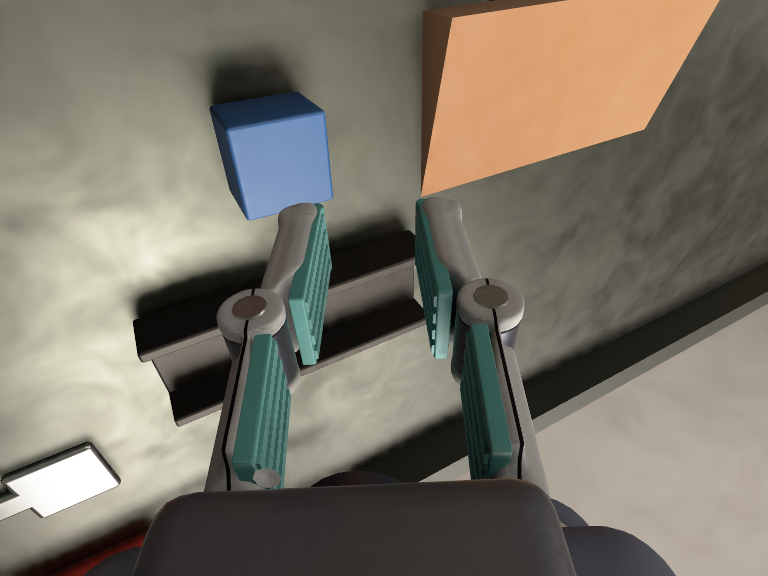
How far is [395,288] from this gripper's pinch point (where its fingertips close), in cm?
23.6

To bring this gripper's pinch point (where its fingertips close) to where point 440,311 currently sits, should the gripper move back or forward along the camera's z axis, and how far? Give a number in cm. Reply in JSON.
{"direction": "back", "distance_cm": 2.6}

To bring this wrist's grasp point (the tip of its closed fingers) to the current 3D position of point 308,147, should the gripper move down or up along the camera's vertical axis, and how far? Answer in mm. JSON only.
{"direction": "up", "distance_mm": 64}

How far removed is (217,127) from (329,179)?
62 millimetres

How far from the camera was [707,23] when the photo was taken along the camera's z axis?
0.385m

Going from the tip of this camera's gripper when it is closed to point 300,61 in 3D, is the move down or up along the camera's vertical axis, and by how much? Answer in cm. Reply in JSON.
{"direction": "up", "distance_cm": 11.5}

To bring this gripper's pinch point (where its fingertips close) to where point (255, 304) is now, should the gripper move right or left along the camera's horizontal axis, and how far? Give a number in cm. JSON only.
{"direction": "left", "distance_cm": 2.5}

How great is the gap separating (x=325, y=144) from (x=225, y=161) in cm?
5.5

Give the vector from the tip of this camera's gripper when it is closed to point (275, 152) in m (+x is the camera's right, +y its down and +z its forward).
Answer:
(-0.051, -0.060, 0.093)

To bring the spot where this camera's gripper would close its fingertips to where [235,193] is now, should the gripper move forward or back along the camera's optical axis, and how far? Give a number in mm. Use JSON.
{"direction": "forward", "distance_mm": 114}

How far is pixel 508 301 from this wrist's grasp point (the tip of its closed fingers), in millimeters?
48

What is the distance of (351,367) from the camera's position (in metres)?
0.413

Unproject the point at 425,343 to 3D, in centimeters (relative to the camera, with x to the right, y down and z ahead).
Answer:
(4.0, 5.4, 44.6)

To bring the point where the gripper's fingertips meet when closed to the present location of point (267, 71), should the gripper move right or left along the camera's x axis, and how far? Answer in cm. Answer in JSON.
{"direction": "left", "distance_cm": 5.8}

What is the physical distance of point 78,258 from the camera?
251 mm

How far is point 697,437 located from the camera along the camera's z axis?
2.852 m

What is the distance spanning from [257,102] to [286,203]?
2.13 inches

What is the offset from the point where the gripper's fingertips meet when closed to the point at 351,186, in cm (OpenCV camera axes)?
(-1.8, -6.0, 17.2)

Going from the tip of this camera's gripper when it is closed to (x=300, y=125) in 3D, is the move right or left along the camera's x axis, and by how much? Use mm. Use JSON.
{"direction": "left", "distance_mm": 38}

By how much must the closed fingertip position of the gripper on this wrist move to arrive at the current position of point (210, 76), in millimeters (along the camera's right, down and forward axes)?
(-84, -99, 97)
